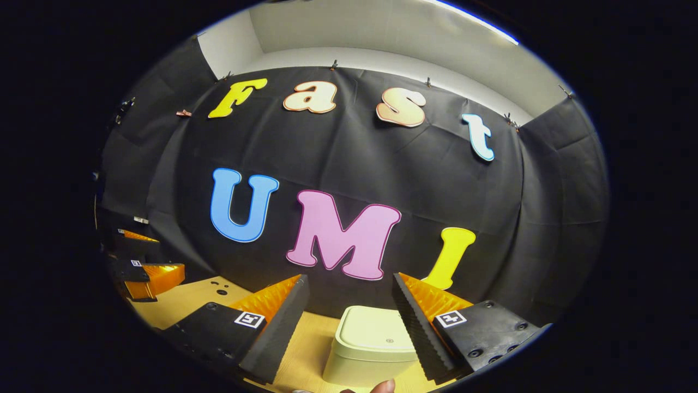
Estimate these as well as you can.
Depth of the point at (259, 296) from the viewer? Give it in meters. 0.093 m
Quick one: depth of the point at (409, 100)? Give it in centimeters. 62.4 cm
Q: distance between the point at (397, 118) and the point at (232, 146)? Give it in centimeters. 66.8 cm
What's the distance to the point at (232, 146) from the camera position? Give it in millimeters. 550 mm
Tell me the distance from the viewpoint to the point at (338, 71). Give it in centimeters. 63.2 cm
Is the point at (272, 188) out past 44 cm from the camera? Yes
